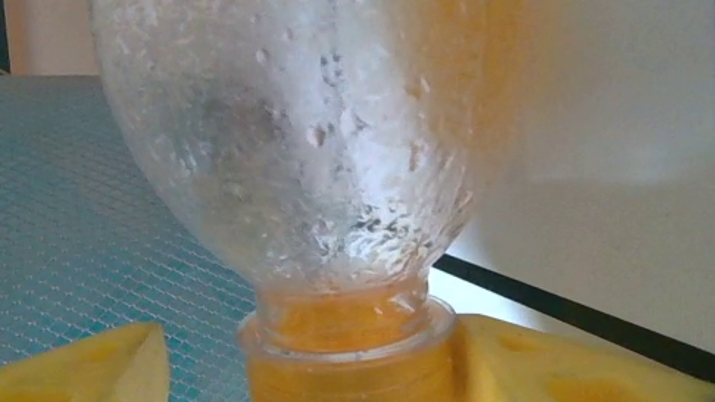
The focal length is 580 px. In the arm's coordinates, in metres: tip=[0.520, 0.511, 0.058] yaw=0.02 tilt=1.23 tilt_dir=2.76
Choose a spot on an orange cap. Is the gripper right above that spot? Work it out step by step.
Orange cap: at (349, 399)
Going straight down, the gripper lands at: (489, 313)
Error right in the image ~ 0.018 m, after correcting for the viewing angle (in raw pixels, the point is left of the landing spot)
Error up in the image ~ 0.001 m
Image right, in the arm's axes = (cos(yaw), sin(yaw)) = (cos(0.02), sin(0.02)) = (1.000, 0.020)
Image up, in the arm's axes = (-sin(yaw), cos(yaw)) = (-0.020, 1.000)
Move = error right * image right + error up * image up = 0.018 * (1.000, 0.020) + 0.001 * (-0.020, 1.000) = (0.018, 0.001) m
Target = tip + move = (0.520, 0.511) + (0.018, 0.001) = (0.538, 0.512) m
Length of the move = sqrt(0.018**2 + 0.001**2) = 0.018 m
Lined up (within 0.02 m)? 0.018 < 0.02, so yes
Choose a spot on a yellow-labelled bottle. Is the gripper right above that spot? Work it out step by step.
Yellow-labelled bottle: at (292, 71)
Going straight down, the gripper lands at: (489, 313)
Error right in the image ~ 0.021 m, after correcting for the viewing angle (in raw pixels, the point is left of the landing spot)
Error up in the image ~ 0.044 m
Image right, in the arm's axes = (cos(yaw), sin(yaw)) = (cos(0.02), sin(0.02)) = (1.000, 0.020)
Image up, in the arm's axes = (-sin(yaw), cos(yaw)) = (-0.020, 1.000)
Move = error right * image right + error up * image up = 0.021 * (1.000, 0.020) + 0.044 * (-0.020, 1.000) = (0.020, 0.044) m
Target = tip + move = (0.520, 0.511) + (0.020, 0.044) = (0.540, 0.555) m
Length of the move = sqrt(0.020**2 + 0.044**2) = 0.048 m
Lined up (within 0.02 m)? 0.048 >= 0.02, so no
